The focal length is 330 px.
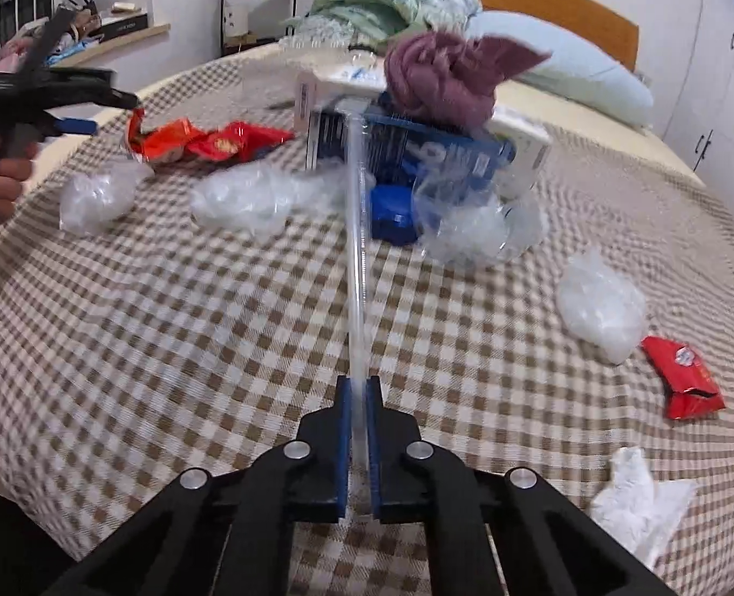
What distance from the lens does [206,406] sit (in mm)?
133

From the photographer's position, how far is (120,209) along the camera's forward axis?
20.7 centimetres

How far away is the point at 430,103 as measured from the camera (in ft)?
0.60

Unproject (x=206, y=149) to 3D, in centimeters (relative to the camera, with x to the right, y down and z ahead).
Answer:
(-13.9, -13.1, 24.7)

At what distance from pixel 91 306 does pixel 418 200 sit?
215 millimetres

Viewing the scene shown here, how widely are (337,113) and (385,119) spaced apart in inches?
1.24

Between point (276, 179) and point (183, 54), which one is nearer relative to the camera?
point (276, 179)

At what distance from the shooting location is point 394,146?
201 mm

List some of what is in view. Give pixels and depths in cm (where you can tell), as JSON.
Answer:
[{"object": "checked blanket", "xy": [199, 376], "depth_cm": 14.3}, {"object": "blue carton", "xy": [442, 155], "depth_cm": 19.7}, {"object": "long clear plastic tube", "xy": [356, 246]}, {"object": "purple cloth", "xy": [448, 74], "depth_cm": 17.1}, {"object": "blue cap", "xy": [394, 214], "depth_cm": 18.9}, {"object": "small red packet", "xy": [682, 376]}]

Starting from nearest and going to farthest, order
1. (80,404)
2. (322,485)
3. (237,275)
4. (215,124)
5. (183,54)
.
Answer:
(322,485)
(80,404)
(237,275)
(215,124)
(183,54)

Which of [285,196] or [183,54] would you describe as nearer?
[285,196]

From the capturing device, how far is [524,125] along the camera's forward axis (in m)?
0.23

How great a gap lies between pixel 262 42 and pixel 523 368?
1.90 meters

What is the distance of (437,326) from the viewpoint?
0.541ft

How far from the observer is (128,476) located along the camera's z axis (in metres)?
0.10

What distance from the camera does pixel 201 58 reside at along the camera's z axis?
1.24 m

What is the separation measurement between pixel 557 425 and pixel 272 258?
0.18 m

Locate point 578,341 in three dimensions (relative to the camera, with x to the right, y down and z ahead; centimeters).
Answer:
(12.6, 2.5, 16.9)
